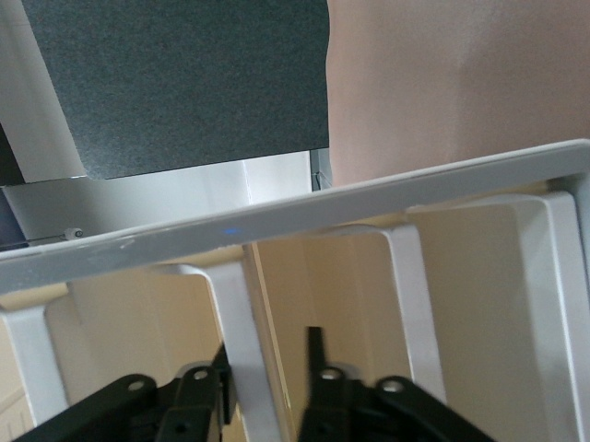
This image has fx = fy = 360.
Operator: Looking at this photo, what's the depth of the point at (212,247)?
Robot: The point at (212,247) appears at a camera distance of 12 centimetres.
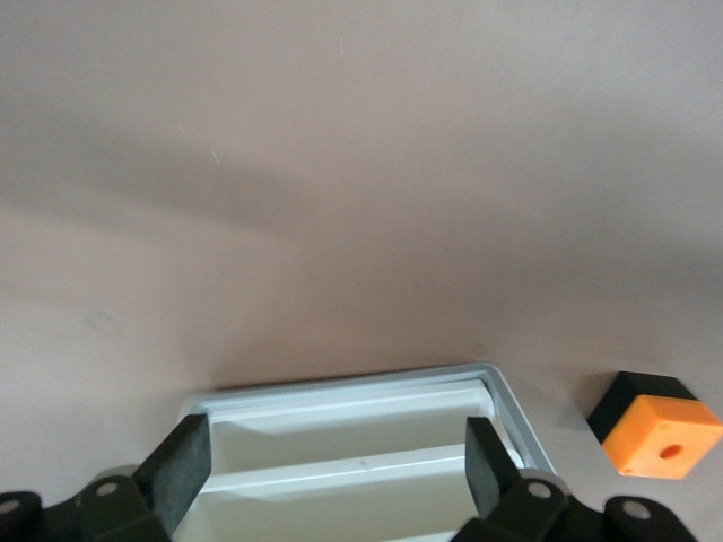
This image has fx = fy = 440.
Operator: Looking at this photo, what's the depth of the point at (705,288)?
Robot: The point at (705,288) appears at a camera distance of 39 centimetres.
